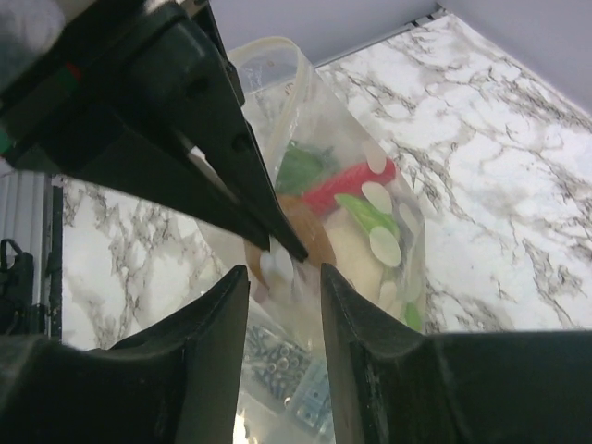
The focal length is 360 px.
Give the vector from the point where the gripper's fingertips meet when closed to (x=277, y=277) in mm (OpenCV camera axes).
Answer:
(-4, 8, 38)

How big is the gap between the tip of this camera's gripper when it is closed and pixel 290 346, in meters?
0.251

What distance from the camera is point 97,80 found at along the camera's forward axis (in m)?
0.096

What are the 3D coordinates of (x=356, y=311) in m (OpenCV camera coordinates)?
(0.015, 0.022, 0.093)

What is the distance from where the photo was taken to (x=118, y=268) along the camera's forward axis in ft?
1.558

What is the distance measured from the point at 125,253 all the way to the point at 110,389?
0.486 m

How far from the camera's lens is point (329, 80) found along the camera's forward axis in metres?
0.579

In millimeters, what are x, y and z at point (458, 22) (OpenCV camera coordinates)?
(263, -331, 590)

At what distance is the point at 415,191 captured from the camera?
17.48 inches

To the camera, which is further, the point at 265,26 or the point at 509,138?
the point at 265,26

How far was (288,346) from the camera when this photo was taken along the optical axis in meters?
0.376

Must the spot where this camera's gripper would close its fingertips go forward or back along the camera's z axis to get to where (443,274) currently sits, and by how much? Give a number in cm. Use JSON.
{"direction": "forward", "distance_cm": 23.8}

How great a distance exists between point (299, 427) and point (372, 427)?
0.316 meters

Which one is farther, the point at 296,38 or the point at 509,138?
the point at 296,38

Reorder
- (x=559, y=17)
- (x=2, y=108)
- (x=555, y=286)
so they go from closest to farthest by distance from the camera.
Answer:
(x=2, y=108)
(x=555, y=286)
(x=559, y=17)

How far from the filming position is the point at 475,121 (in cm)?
48.1

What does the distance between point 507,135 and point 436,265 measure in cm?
20.8

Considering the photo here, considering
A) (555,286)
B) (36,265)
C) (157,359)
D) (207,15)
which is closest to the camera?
(157,359)

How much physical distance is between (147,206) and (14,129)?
0.450 metres

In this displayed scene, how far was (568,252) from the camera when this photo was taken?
372 millimetres

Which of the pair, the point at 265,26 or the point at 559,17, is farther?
the point at 265,26

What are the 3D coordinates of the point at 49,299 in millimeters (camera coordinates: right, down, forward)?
(-333, 101, 480)

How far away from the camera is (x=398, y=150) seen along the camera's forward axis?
0.482 meters

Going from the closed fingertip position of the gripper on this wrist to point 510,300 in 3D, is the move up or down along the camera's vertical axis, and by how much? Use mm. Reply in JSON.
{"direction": "down", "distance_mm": 57}

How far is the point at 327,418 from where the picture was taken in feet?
1.093

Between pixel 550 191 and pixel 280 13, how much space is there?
460 millimetres

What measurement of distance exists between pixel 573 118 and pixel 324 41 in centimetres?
39.7
